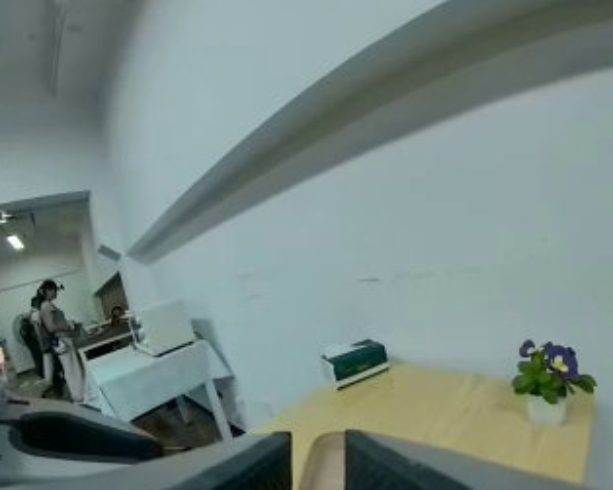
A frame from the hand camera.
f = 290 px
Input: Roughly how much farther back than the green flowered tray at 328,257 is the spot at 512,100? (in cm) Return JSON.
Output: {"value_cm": null}
Input: Please identify which of the spot at 531,94 and the tan shallow tray is nearest the camera. Return JSON.
Output: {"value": "tan shallow tray"}
Input: Does the camera see the spot at 569,116 from a shorter distance than the small potted plant? Return JSON.
Output: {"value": false}
Input: What's the depth of the spot at 241,375 in this frame? (in cm) Return JSON.
Output: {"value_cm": 146.5}
Input: Estimate the distance between the camera and the spot at 172,94. (in cm) Return JSON.
Output: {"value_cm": 121.9}
